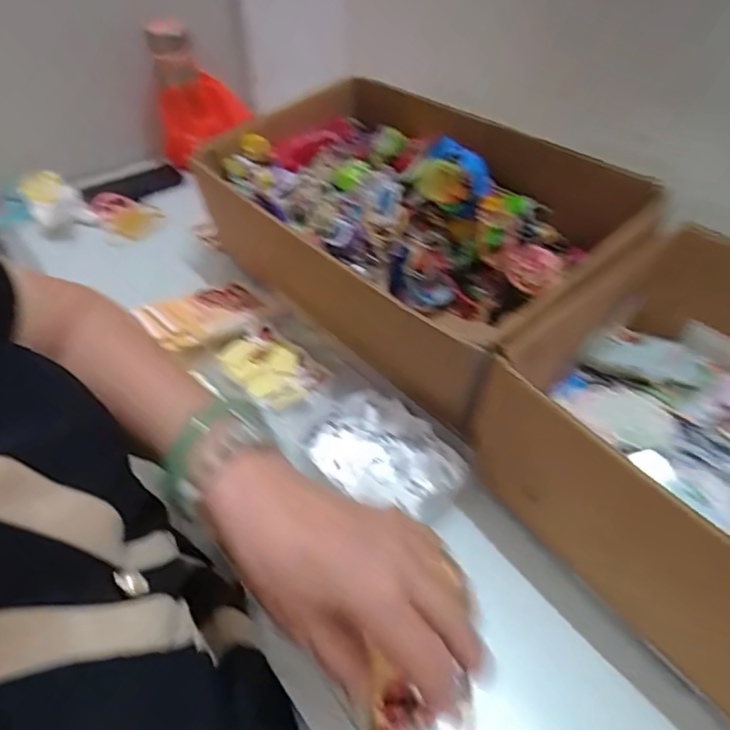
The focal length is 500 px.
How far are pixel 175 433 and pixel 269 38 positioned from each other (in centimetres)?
79.3

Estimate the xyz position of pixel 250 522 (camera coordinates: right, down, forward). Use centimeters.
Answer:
(-5.7, 7.8, 25.0)

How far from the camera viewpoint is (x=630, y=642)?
1.191 feet

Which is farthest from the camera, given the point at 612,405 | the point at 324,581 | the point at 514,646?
the point at 612,405

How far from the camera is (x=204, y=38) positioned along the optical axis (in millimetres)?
879

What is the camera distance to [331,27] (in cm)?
76.6

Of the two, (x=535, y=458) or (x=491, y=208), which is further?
(x=491, y=208)

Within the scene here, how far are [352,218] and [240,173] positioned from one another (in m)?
0.161

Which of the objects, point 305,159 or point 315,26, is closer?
point 305,159

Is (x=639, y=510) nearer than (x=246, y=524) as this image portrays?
No

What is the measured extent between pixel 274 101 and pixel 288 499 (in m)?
0.820

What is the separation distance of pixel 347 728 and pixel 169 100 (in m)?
0.852

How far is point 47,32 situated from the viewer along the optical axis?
2.499 feet

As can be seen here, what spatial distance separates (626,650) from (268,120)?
2.969 ft

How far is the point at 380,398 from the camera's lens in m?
0.479

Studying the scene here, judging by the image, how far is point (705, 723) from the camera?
1.105 ft

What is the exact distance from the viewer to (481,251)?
56.1 cm

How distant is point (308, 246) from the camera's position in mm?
467

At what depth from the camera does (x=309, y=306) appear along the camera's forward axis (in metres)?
0.535

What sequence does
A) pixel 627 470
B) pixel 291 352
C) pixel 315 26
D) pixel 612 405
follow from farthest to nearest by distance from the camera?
pixel 315 26, pixel 291 352, pixel 612 405, pixel 627 470

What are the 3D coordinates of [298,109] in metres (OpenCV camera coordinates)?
(-0.112, -0.431, 0.849)

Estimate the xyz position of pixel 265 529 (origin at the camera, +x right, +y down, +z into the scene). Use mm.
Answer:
(-49, 81, 247)

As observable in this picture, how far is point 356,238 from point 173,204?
392 mm
